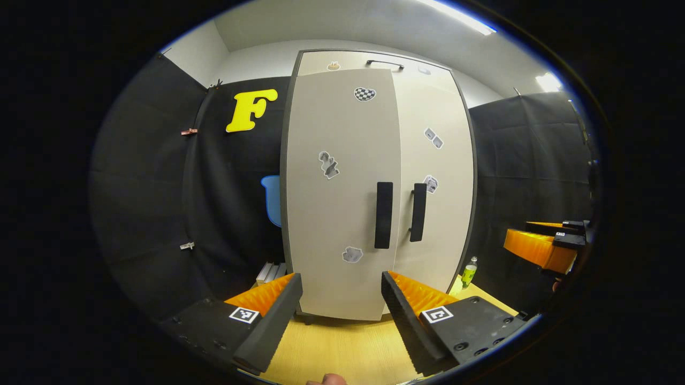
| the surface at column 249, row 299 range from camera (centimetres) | 8.7 |
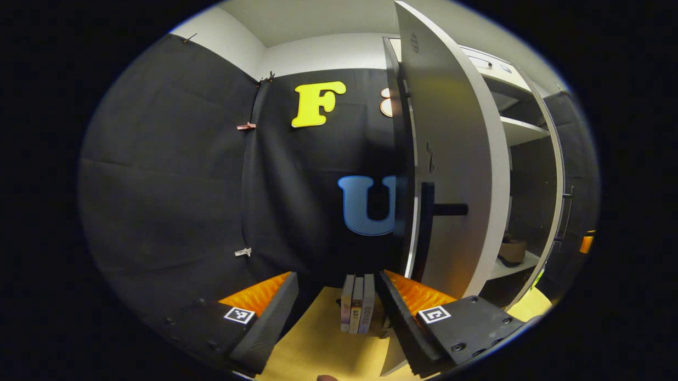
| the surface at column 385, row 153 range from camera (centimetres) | 83.5 |
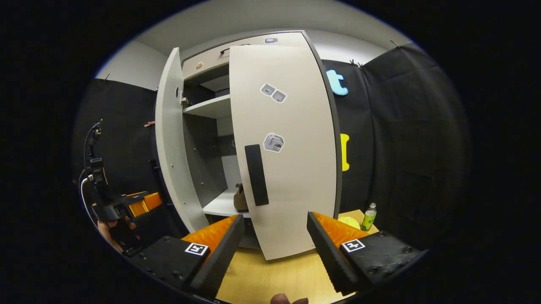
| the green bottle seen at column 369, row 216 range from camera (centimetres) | 49.9 |
